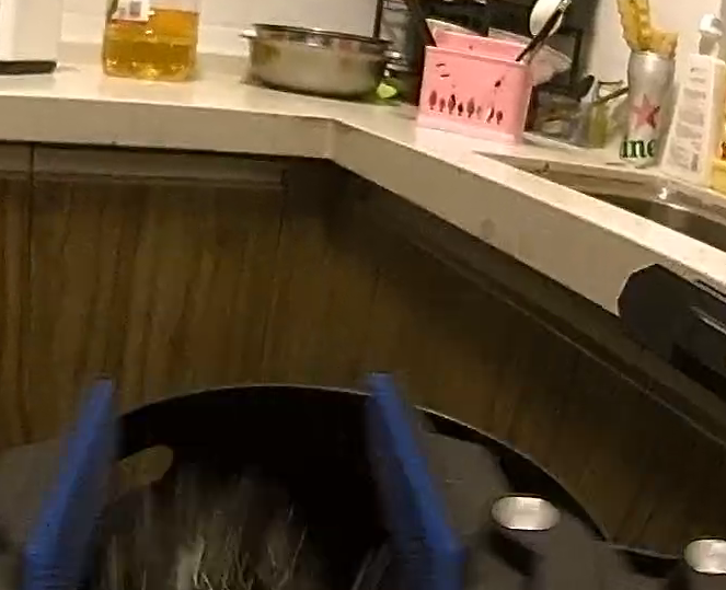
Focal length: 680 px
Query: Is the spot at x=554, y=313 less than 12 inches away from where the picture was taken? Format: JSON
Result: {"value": false}
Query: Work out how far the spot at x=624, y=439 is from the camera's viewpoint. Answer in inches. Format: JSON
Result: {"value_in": 16.6}
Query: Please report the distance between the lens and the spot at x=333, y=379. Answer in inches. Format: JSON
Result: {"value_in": 31.7}
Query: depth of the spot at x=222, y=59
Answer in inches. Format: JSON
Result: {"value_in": 47.6}
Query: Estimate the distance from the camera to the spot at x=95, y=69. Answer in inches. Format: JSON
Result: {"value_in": 37.7}
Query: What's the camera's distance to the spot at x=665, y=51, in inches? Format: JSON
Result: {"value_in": 36.1}
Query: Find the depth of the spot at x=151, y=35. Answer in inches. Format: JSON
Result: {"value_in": 37.1}
